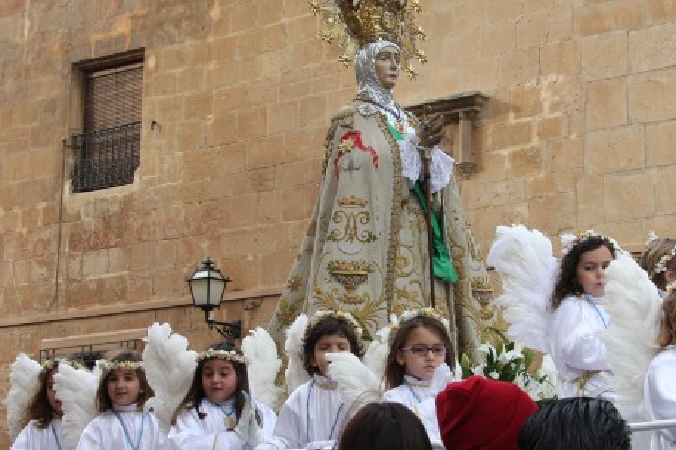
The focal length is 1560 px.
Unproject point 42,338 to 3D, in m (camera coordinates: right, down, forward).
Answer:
(-3.48, 1.34, 18.43)

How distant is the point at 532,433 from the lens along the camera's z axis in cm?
377

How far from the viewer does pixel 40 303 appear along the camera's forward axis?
1863cm

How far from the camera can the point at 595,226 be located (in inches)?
551

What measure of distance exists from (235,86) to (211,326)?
2.84m

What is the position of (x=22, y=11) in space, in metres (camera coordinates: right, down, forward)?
(-3.93, -2.67, 19.58)

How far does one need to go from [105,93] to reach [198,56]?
5.24ft

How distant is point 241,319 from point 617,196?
15.1 ft

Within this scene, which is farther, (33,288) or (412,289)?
(33,288)

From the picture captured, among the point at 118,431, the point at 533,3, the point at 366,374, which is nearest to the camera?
the point at 366,374

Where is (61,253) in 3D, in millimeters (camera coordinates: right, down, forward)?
(-3275, 332, 18535)

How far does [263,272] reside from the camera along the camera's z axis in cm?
1657

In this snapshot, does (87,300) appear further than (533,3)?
Yes

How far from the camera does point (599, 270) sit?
7611 millimetres

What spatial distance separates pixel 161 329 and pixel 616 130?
6555mm

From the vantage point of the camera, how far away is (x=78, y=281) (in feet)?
60.1

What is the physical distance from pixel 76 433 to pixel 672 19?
7213mm

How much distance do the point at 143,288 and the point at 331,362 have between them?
10461mm

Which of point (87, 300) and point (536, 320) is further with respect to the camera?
point (87, 300)

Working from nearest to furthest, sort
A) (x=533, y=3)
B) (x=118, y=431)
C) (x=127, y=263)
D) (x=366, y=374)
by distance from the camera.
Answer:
(x=366, y=374) < (x=118, y=431) < (x=533, y=3) < (x=127, y=263)

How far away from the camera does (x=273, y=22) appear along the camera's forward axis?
17.1 meters

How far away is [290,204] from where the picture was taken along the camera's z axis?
16475 mm

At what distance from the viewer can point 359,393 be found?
7235 millimetres
